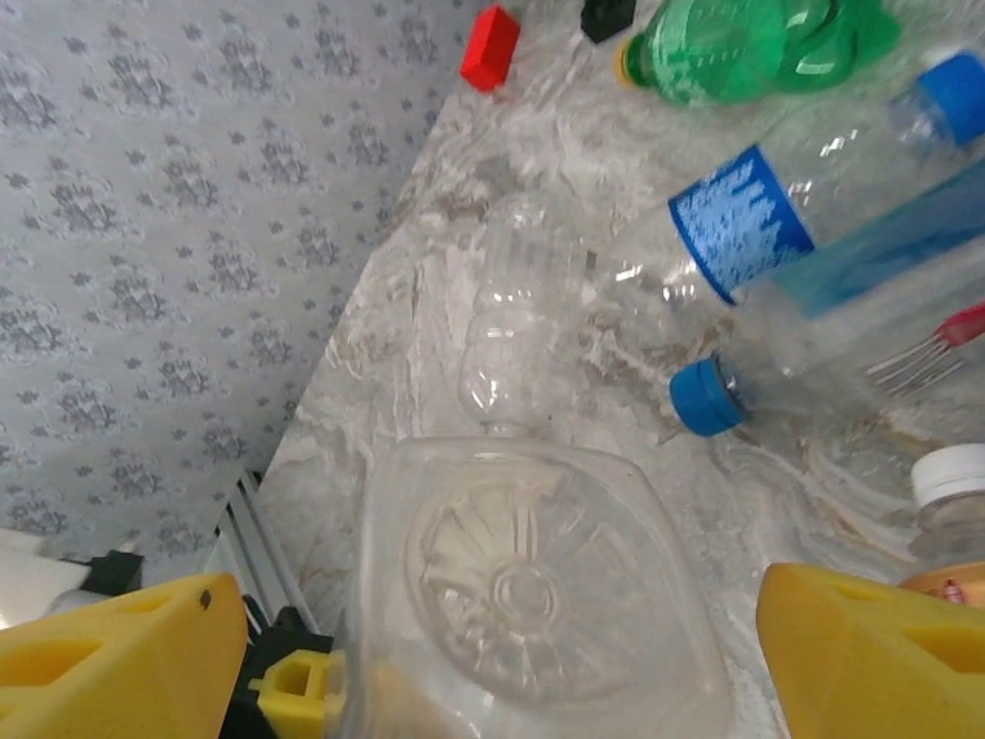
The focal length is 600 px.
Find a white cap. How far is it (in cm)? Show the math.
Location: (951, 470)
Edge pixels: (943, 448), (956, 494)
Apparent size = sqrt((956 - 943)**2 + (494 - 448)**2) = 48 px
Real size ~ 1.5 cm
Depth = focal length * real size / apparent size = 600 * 1.5 / 48 = 18.8 cm
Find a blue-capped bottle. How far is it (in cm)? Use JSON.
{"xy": [850, 157], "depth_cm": 21.7}
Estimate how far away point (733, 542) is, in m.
0.250
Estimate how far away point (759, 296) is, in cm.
22.7
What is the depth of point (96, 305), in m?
0.525
